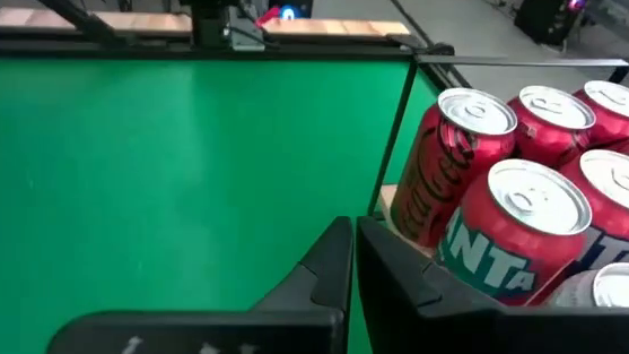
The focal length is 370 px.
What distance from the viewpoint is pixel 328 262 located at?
0.243 feet

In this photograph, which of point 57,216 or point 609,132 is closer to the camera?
point 609,132

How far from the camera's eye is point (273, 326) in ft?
0.116

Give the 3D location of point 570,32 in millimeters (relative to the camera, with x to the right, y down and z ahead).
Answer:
(2123, -1196, 2931)

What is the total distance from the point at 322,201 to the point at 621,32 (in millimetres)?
3392

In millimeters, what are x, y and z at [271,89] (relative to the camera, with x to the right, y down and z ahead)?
(-64, -131, 552)

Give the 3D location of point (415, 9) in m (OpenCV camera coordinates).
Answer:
(0.883, -1.465, 3.165)

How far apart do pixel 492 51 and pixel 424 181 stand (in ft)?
9.503

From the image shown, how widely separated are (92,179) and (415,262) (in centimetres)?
40.6

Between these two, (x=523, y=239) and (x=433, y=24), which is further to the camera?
(x=433, y=24)

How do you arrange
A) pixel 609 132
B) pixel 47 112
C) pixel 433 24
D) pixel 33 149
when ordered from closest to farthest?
1. pixel 609 132
2. pixel 33 149
3. pixel 47 112
4. pixel 433 24

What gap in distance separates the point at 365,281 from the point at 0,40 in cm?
72.0

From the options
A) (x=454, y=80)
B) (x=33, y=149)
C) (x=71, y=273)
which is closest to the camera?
(x=71, y=273)

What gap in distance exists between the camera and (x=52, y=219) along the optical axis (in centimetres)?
34.9

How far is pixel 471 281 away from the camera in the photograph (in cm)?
20.7

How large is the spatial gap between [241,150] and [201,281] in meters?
0.175

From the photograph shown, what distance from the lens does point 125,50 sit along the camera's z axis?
1.848 ft

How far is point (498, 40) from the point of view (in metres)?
2.869

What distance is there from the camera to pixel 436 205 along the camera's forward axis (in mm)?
268

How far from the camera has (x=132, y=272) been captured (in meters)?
0.319

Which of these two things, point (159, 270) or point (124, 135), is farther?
point (124, 135)

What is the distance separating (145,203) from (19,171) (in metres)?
0.143

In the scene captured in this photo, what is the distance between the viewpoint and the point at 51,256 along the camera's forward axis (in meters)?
0.322
